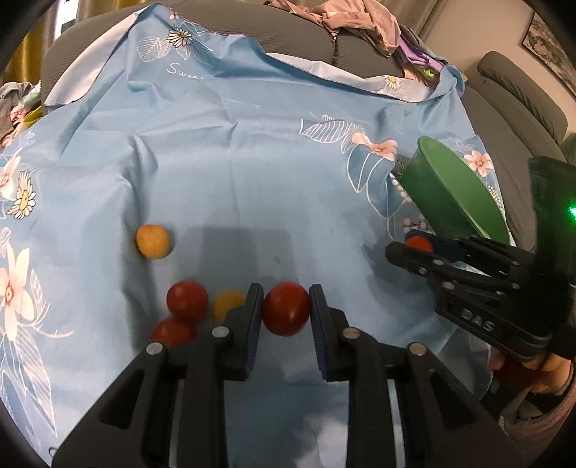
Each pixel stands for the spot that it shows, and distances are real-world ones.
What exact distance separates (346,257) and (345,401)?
123mm

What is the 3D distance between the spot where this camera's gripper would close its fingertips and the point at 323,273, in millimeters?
57

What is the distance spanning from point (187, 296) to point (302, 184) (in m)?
0.162

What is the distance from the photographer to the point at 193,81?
12.06 inches

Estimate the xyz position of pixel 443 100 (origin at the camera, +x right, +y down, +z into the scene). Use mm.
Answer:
(536, -467, 518)

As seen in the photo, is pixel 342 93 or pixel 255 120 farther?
pixel 342 93

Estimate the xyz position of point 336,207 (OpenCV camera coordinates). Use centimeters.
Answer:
(5.0, -2.9, 22.7)

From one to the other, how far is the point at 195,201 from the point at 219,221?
0.102 ft

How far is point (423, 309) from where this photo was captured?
16.8 cm

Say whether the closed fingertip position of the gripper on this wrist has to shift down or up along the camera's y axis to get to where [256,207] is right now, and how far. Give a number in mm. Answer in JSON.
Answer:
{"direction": "up", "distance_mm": 60}

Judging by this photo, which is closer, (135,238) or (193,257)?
(135,238)

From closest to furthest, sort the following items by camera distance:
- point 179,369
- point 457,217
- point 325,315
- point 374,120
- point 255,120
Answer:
1. point 179,369
2. point 325,315
3. point 457,217
4. point 255,120
5. point 374,120

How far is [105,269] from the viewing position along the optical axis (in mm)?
104

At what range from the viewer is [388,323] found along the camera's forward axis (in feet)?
0.538

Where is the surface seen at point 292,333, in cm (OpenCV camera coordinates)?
(0.2, 5.1, 10.7)

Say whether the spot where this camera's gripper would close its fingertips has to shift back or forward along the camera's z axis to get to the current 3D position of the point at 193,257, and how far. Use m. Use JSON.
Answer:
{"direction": "forward", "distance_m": 0.024}

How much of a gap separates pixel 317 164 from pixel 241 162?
9.2cm

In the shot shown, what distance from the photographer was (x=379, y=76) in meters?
0.456

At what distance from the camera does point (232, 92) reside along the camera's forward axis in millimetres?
316

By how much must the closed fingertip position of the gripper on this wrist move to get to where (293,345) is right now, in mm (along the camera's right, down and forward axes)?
(4, 41, 9)

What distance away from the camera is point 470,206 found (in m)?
0.293

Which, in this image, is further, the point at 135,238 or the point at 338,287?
the point at 338,287

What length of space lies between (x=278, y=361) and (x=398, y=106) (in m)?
0.626

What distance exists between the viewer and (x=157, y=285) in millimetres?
133

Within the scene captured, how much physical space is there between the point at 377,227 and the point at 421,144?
128 mm

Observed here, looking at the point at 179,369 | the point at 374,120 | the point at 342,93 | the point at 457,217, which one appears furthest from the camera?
the point at 342,93

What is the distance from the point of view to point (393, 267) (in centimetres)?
20.1
